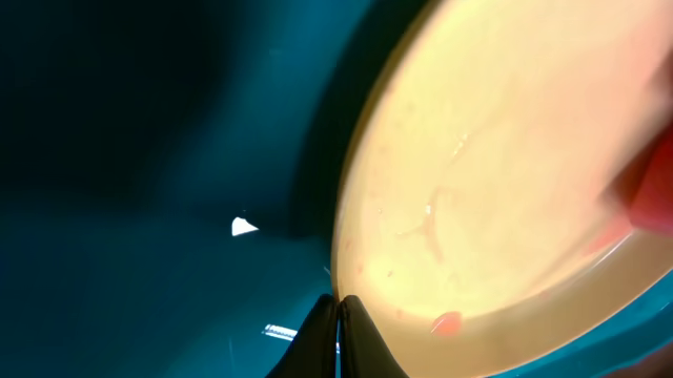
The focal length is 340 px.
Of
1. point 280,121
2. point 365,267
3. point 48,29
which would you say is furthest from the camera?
point 365,267

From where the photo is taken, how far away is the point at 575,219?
0.469 ft

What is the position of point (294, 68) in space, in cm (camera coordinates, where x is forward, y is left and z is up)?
(7.8, 1.0, 2.8)

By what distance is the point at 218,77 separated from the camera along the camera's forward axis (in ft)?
0.243

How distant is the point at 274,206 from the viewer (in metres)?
0.096

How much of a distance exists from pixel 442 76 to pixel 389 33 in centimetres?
1.9

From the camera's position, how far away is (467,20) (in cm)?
8.7

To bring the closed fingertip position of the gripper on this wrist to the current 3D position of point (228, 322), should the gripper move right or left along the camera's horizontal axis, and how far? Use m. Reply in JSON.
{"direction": "left", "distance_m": 0.036}

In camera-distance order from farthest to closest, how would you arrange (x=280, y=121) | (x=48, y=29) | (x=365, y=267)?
(x=365, y=267) > (x=280, y=121) > (x=48, y=29)

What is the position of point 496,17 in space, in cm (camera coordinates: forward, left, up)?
(8.8, -4.1, 4.5)

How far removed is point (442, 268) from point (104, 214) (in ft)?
0.355

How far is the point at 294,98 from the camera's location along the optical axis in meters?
0.082

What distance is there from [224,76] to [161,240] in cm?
4.7

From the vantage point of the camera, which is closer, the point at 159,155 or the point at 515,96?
the point at 159,155

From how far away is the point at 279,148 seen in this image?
0.286 ft

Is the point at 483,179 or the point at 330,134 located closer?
the point at 330,134

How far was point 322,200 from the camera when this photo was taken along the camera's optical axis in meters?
0.099

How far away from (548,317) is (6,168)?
0.667 ft

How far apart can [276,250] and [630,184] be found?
0.498 ft

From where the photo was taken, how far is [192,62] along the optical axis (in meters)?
0.071

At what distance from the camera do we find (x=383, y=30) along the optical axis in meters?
0.081

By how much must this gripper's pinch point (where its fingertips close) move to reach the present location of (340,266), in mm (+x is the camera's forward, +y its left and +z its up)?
(12, -2, 10)

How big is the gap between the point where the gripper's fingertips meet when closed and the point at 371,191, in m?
0.035

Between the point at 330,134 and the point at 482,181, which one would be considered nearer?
the point at 330,134

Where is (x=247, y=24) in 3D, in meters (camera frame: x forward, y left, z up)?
(0.071, 0.019, 0.035)

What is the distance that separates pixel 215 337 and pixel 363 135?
8.4 centimetres

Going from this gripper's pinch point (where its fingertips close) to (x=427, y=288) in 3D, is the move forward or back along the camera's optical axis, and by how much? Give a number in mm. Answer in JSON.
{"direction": "forward", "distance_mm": 35}
